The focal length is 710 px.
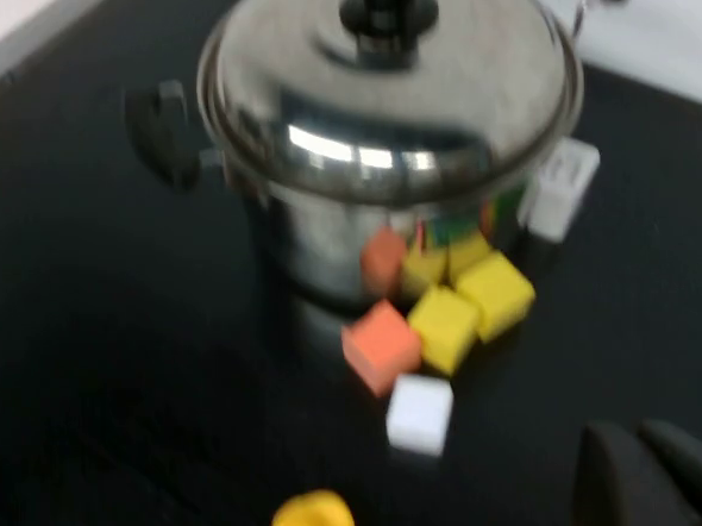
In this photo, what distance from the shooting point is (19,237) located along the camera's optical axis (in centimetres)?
47.1

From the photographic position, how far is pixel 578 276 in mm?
485

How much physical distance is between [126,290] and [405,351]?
182 mm

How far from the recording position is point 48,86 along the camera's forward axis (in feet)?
1.77

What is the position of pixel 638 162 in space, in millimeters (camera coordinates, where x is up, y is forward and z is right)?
(75, 546, 215)

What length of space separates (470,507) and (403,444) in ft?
0.16

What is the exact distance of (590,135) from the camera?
55.4 cm

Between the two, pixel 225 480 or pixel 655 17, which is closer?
pixel 225 480

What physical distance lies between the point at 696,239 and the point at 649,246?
36 mm

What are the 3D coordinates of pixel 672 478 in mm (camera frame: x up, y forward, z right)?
(-28, 95, 42)

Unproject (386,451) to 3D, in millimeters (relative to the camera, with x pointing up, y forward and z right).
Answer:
(-109, 412, 20)

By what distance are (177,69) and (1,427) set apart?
29.1 centimetres

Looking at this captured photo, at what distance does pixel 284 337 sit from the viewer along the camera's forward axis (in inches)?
17.60

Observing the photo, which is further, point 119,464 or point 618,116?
point 618,116

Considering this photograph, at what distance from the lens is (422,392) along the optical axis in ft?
1.37

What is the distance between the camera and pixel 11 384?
42.0cm

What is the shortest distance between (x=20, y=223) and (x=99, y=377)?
0.13 m

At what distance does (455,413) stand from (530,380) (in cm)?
5.5

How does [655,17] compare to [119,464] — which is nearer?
[119,464]

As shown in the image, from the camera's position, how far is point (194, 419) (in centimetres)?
41.6

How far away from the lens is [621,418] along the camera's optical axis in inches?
17.00
